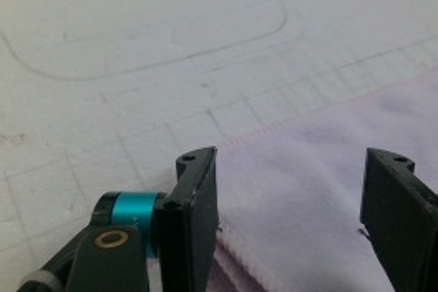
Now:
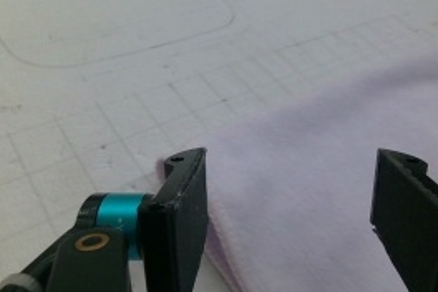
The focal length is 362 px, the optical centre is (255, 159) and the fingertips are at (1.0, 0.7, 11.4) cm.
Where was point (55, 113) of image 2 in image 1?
[67, 148]
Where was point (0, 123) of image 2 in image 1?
out of view
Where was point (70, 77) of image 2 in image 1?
[87, 95]
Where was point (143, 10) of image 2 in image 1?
[180, 4]
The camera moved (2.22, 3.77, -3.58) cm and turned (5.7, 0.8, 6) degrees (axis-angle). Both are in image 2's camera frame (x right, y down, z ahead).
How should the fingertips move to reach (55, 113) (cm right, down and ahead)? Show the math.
In image 1: (67, 148)
Lens distortion: small
Without the rotation = (67, 148) rotated by (-5.7, -0.8, -6) degrees = (61, 204)
Shift in y = 204 - 113 = 91 px
Pixels from centre = 204 - 159 = 45 px
Depth = (focal length * move down - pixels from centre * move ahead) / shift = (362 * 3.77 - 45 * (-3.58)) / 91 = (1364.74 - (-161.1)) / 91 = 1525.84 / 91 = 16.8 cm
Right of the camera = (x - centre x) * depth / focal length = (55 - 255) * 16.8 / 362 = -9.3 cm
Down from the camera = (y - centre y) * depth / focal length = (113 - 159) * 16.8 / 362 = -2.1 cm
Offset = (right, down, depth) - fingertips = (-9.3, -2.1, 16.8) - (1.0, 0.7, 11.4) = (-10.3, -2.8, 5.4) cm
Between the fingers? no
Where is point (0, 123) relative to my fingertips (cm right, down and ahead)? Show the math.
In image 1: out of view, so can't triangulate
Estimated depth ≈ 15.7 cm
Right of the camera = (x - centre x) * depth / focal length = (0 - 255) * 15.7 / 362 = -11.1 cm
Down from the camera = (y - centre y) * depth / focal length = (123 - 159) * 15.7 / 362 = -1.6 cm
Offset = (right, down, depth) - fingertips = (-11.1, -1.6, 15.7) - (1.0, 0.7, 11.4) = (-12.1, -2.3, 4.3) cm
Between the fingers? no
